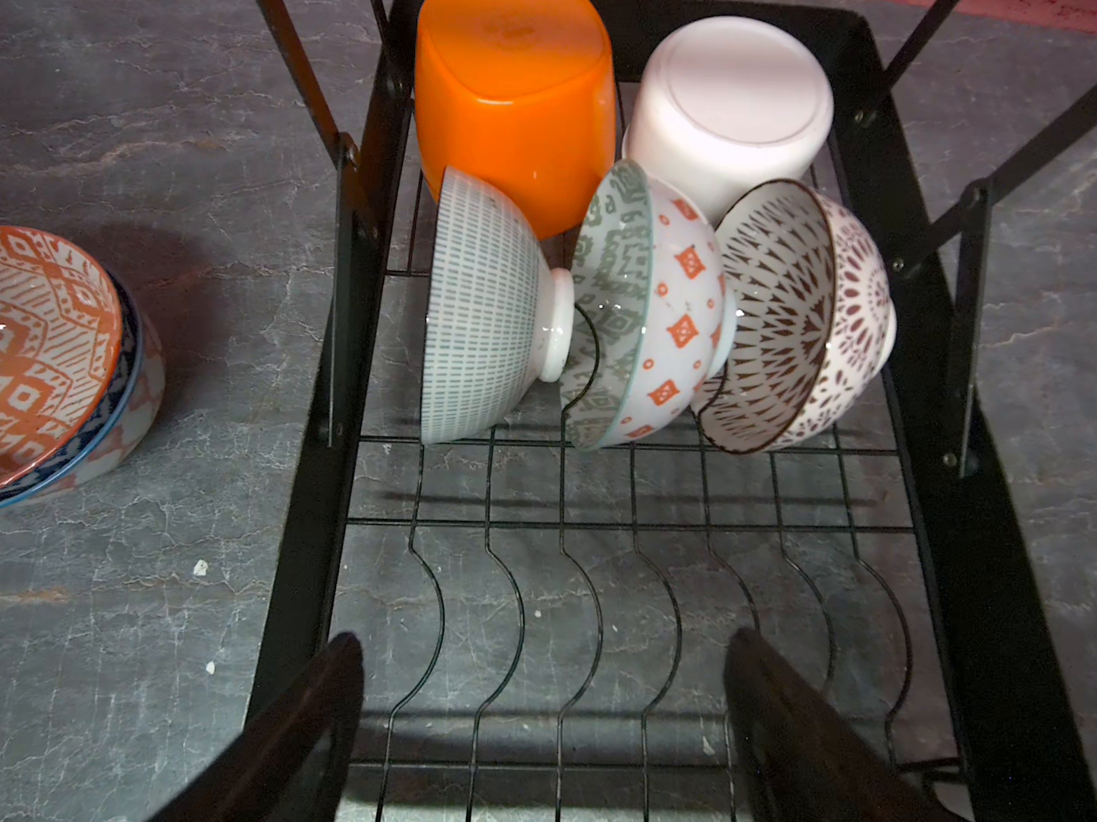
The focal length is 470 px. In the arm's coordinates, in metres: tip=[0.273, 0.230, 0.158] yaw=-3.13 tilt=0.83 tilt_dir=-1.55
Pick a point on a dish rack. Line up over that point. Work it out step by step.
Dish rack: at (544, 582)
Where the gripper would land: (538, 615)
Error right in the image ≈ 0.003 m
Error up in the image ≈ 0.014 m
Image right, in the arm's axes = (cos(yaw), sin(yaw)) = (cos(-3.13), sin(-3.13)) = (-1.000, -0.012)
Image up, in the arm's axes = (-sin(yaw), cos(yaw)) = (0.012, -1.000)
Move = error right × image right + error up × image up = 0.003 × (-1.000, -0.012) + 0.014 × (0.012, -1.000) = (-0.003, -0.014) m
New position = tip + move = (0.273, 0.230) + (-0.003, -0.014) = (0.270, 0.216) m
Length of the move = √((-0.003)² + (-0.014)²) = 0.014 m
Lined up before moving (within 0.02 m)? 0.014 < 0.02, so yes
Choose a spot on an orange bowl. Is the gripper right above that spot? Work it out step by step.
Orange bowl: at (516, 90)
Where the gripper would land: (538, 615)
Error right in the image ≈ -0.007 m
Error up in the image ≈ 0.202 m
Image right, in the arm's axes = (cos(yaw), sin(yaw)) = (cos(-3.13), sin(-3.13)) = (-1.000, -0.012)
Image up, in the arm's axes = (-sin(yaw), cos(yaw)) = (0.012, -1.000)
Move = error right × image right + error up × image up = -0.007 × (-1.000, -0.012) + 0.202 × (0.012, -1.000) = (0.009, -0.202) m
New position = tip + move = (0.273, 0.230) + (0.009, -0.202) = (0.282, 0.028) m
Length of the move = √(0.009² + (-0.202)²) = 0.202 m
Lined up (within 0.02 m)? 0.202 ≥ 0.02, so no
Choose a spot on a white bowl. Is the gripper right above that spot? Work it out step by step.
White bowl: at (731, 119)
Where the gripper would land: (538, 615)
Error right in the image ≈ 0.100 m
Error up in the image ≈ 0.217 m
Image right, in the arm's axes = (cos(yaw), sin(yaw)) = (cos(-3.13), sin(-3.13)) = (-1.000, -0.012)
Image up, in the arm's axes = (-sin(yaw), cos(yaw)) = (0.012, -1.000)
Move = error right × image right + error up × image up = 0.100 × (-1.000, -0.012) + 0.217 × (0.012, -1.000) = (-0.097, -0.218) m
New position = tip + move = (0.273, 0.230) + (-0.097, -0.218) = (0.176, 0.012) m
Length of the move = √((-0.097)² + (-0.218)²) = 0.239 m
Lined up (within 0.02 m)? 0.239 ≥ 0.02, so no
